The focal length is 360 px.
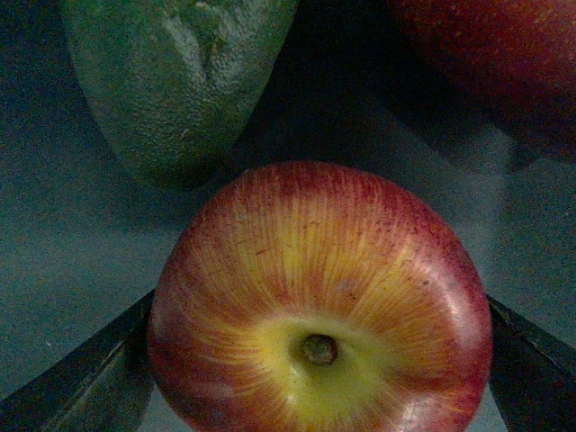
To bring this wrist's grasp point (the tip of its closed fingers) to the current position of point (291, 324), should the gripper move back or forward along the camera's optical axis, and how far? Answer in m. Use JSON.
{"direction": "back", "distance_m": 0.033}

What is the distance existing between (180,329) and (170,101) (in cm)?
4.7

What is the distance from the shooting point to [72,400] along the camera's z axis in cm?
6.1

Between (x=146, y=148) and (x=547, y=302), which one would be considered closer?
(x=146, y=148)

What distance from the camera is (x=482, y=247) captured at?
0.442 feet

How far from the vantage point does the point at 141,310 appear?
0.277 feet

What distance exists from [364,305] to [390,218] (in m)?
0.02

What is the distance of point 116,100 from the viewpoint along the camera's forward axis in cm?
7.7

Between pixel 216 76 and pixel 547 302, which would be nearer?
pixel 216 76

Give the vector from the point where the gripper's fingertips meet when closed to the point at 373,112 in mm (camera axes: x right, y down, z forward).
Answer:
(22, -61, 26)

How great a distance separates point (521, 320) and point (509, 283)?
62 mm

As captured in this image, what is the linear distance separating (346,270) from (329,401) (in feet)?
0.09

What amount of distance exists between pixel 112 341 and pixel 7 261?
82mm

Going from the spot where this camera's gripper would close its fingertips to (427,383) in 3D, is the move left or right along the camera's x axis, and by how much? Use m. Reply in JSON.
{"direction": "right", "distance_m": 0.018}

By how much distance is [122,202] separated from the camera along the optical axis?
12.5 cm

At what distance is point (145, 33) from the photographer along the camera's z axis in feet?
0.22

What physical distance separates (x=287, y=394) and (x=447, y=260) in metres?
0.04

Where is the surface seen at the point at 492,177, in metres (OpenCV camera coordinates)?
(0.075, -0.016, 0.131)

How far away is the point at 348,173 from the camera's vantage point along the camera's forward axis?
7.2 centimetres

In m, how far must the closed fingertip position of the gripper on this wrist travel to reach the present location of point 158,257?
0.06

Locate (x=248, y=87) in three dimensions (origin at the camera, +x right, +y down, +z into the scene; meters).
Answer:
(-0.009, -0.030, 0.082)

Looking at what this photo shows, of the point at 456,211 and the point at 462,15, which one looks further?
the point at 456,211

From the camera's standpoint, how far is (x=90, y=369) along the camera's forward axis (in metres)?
0.07

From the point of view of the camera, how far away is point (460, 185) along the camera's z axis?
131mm

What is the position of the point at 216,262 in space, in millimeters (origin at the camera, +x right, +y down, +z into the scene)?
(-13, 8, 65)
